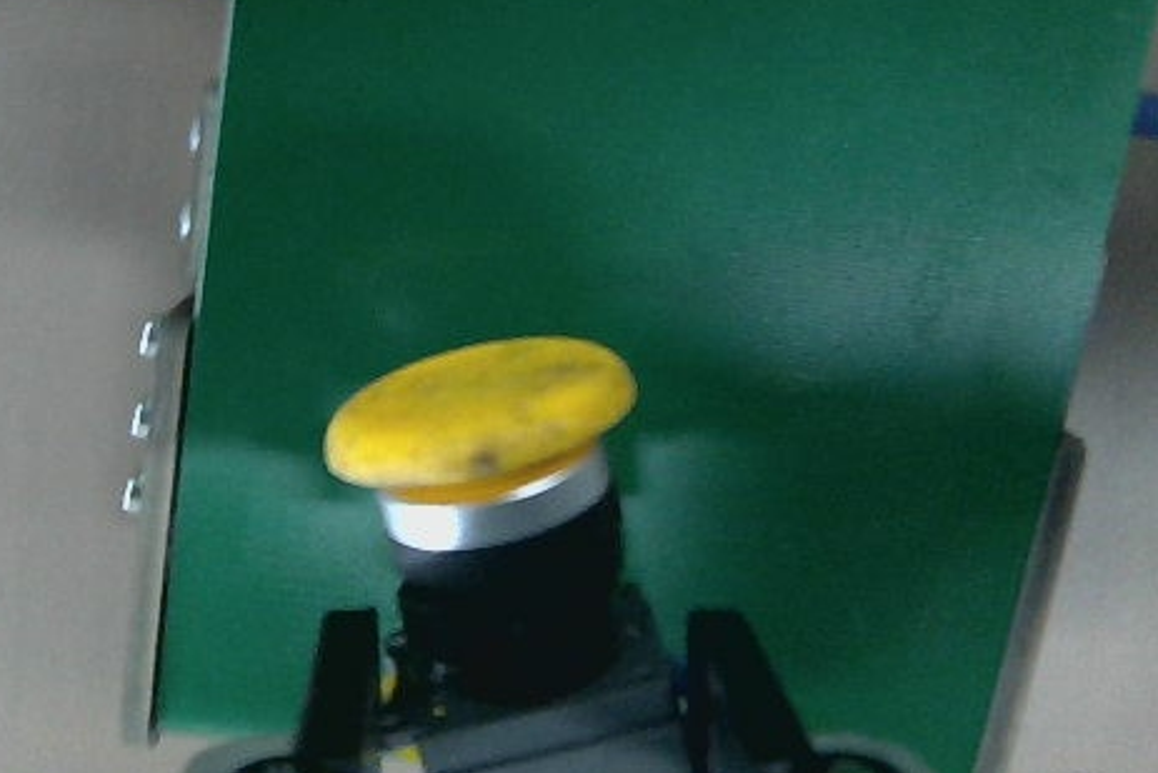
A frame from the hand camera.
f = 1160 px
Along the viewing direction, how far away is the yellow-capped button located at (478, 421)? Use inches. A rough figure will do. 6 in
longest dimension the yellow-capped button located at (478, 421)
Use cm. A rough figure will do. 4 cm
